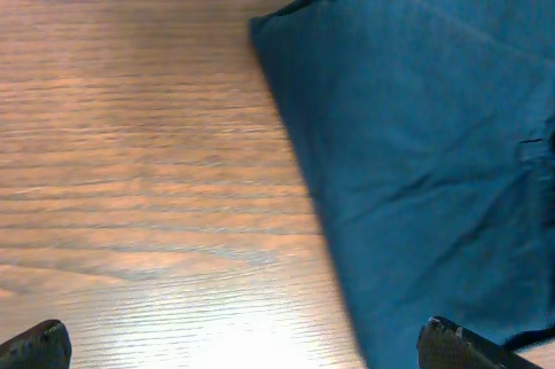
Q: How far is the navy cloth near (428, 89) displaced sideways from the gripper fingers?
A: Right by 13.6 cm.
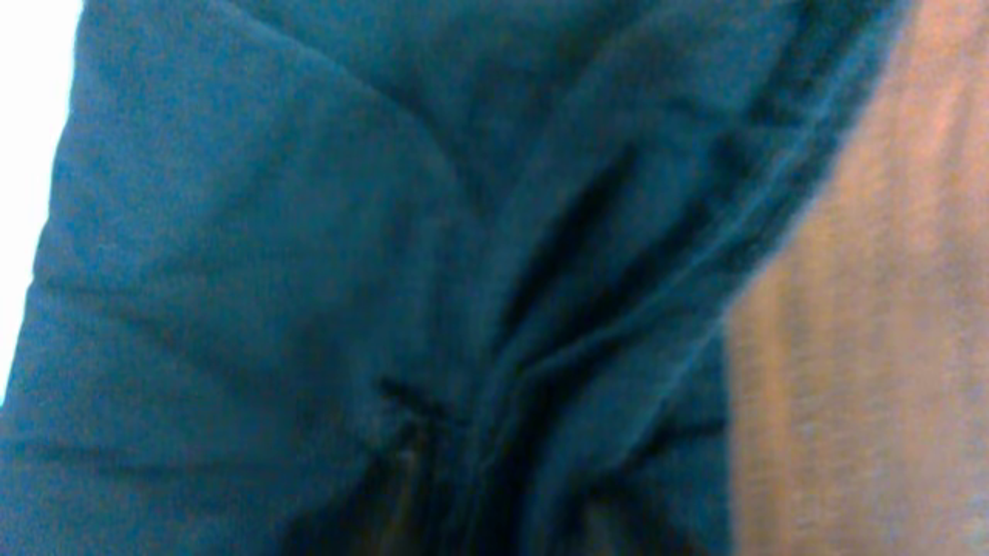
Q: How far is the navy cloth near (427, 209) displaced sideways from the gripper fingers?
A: Left by 1.8 cm.
